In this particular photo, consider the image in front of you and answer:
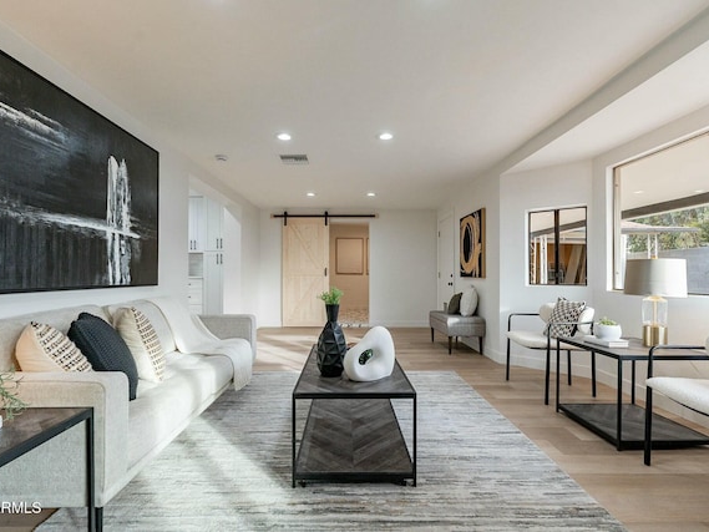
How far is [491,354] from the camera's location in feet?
17.6

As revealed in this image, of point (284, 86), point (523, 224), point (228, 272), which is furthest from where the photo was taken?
point (228, 272)

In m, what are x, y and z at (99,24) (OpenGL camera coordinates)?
(-1.34, 1.27, -2.15)

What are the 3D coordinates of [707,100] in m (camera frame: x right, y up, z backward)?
(2.40, 1.13, -2.84)

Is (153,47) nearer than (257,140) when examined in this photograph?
Yes

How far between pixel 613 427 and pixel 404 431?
1.42 metres

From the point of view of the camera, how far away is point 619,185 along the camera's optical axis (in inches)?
162

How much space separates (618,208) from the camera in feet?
13.5

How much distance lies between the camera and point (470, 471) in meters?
2.30

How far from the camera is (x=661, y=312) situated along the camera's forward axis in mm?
3002

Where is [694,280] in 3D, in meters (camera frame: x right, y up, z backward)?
(2.65, -0.12, -3.25)

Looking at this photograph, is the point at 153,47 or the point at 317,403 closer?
the point at 153,47

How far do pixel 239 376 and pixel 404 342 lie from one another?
368 centimetres

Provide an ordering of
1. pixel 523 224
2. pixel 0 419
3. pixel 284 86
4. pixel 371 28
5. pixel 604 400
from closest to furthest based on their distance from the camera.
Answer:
1. pixel 0 419
2. pixel 371 28
3. pixel 284 86
4. pixel 604 400
5. pixel 523 224

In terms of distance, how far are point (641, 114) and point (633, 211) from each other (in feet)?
3.82

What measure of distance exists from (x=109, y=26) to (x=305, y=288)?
6.46 m

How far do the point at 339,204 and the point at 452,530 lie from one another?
6609 mm

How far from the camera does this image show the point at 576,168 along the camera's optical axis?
4.54m

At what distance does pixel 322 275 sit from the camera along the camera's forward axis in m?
8.39

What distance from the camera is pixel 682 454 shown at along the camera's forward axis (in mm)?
2575

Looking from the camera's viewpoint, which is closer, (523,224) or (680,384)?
(680,384)

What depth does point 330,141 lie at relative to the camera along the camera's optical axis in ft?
13.4

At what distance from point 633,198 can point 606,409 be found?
6.56ft
